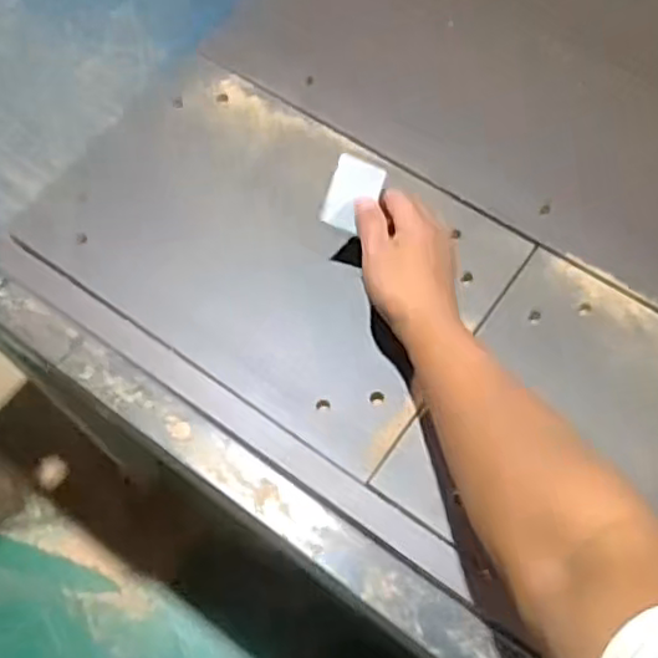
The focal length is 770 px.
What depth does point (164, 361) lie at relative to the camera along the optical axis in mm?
630

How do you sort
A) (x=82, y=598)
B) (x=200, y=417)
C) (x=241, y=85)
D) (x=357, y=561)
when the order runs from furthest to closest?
1. (x=82, y=598)
2. (x=241, y=85)
3. (x=200, y=417)
4. (x=357, y=561)

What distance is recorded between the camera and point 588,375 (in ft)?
2.064

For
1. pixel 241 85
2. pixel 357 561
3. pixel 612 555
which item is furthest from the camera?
pixel 241 85

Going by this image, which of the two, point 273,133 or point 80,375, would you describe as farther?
point 273,133

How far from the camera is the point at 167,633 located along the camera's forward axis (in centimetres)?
134.1

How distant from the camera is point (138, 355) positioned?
0.633m

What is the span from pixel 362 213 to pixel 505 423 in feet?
0.758

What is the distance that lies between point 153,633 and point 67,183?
0.905 metres

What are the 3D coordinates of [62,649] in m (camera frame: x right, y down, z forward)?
(-0.460, 0.554, 1.339)

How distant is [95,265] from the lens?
68.4 cm

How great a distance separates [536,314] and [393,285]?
16.0cm

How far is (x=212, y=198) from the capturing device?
70.9 cm

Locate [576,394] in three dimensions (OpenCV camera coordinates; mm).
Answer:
(200, 53, 626)

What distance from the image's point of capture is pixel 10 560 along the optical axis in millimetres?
1395

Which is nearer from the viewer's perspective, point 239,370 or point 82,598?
point 239,370

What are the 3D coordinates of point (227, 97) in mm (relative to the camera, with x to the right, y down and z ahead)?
(-100, -226, 756)

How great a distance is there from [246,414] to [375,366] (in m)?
0.111

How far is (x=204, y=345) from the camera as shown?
0.640 m

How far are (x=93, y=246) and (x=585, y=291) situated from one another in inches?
17.08

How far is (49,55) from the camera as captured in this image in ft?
2.650

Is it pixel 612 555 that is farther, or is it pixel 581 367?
pixel 581 367

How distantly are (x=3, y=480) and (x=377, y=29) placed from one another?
1129 millimetres
